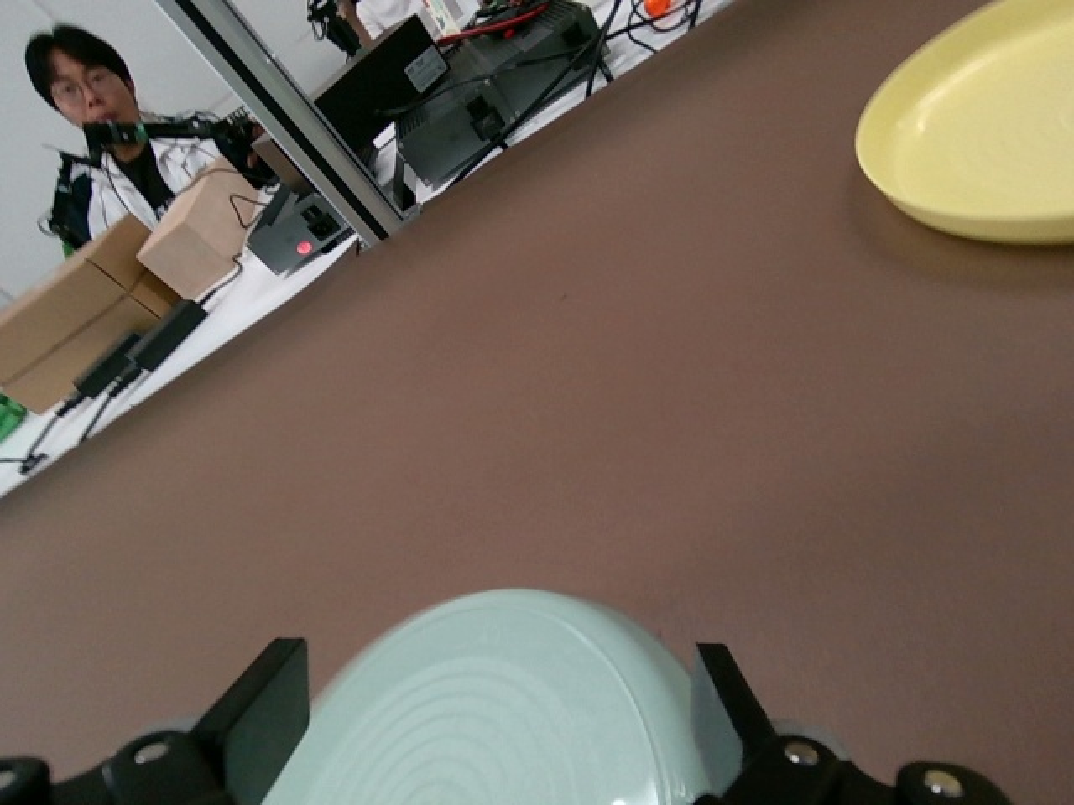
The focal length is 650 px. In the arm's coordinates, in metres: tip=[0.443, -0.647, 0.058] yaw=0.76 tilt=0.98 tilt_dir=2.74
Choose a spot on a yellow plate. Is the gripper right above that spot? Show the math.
Yellow plate: pixel (967, 129)
Going straight down, the gripper lands at: (585, 709)
Error right in the picture ≈ 0.197 m
Error up in the picture ≈ 0.224 m
Picture right, in the arm's axes = (cos(yaw), sin(yaw)) = (cos(0.76), sin(0.76)) = (0.725, 0.689)
Picture up, in the arm's axes = (-sin(yaw), cos(yaw)) = (-0.689, 0.725)
Move = error right × picture right + error up × picture up = 0.197 × (0.725, 0.689) + 0.224 × (-0.689, 0.725) = (-0.012, 0.298) m
Target = tip + move = (0.443, -0.647) + (-0.012, 0.298) = (0.431, -0.349) m
Length of the move = √((-0.012)² + 0.298²) = 0.298 m
Lined up (within 0.02 m)? 0.298 ≥ 0.02, so no
